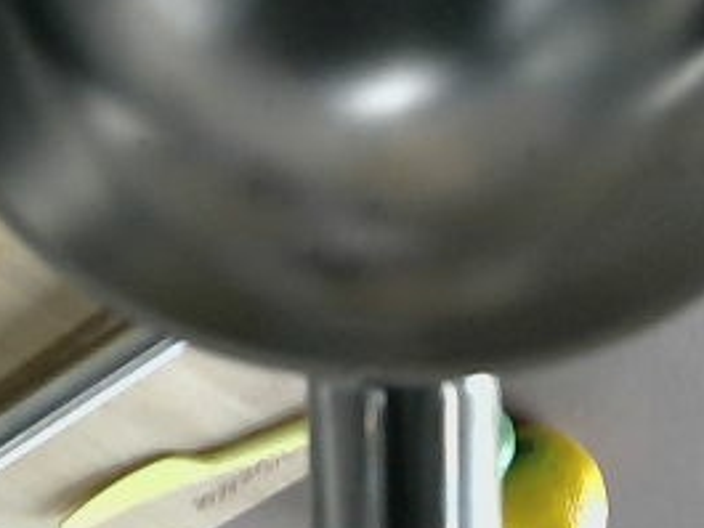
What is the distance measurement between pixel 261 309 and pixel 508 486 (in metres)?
0.48

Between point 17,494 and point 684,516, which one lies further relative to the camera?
point 684,516

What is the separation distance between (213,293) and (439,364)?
1.83 inches

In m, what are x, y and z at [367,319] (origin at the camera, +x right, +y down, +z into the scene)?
(0.002, 0.006, 0.144)

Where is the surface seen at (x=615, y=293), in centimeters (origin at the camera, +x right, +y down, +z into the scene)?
(3.6, 0.4, 17.0)

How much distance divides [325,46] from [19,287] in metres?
0.35

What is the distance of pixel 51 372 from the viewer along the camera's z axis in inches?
19.97

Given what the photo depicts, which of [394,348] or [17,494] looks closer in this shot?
[394,348]

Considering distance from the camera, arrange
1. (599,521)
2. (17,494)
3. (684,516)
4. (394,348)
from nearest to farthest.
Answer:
(394,348) → (17,494) → (599,521) → (684,516)

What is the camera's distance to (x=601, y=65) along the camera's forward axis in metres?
0.17

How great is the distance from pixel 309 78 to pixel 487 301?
0.119 feet

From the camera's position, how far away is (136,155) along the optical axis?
6.42 inches

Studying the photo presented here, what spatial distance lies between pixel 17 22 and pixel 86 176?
0.03 m

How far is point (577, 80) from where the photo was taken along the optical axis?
0.539 feet

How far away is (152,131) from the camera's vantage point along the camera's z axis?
0.534ft

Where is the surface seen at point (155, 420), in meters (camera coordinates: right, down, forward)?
(-0.088, 0.070, 0.553)

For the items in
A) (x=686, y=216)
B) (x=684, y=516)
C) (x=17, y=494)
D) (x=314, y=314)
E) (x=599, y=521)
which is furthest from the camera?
(x=684, y=516)

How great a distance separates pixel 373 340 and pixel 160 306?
0.122 ft

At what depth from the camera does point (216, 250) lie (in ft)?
0.52

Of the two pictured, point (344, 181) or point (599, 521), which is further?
point (599, 521)

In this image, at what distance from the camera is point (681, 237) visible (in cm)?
17.8

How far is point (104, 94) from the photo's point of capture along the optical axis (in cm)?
16.4

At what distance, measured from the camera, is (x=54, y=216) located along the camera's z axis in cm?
16.8
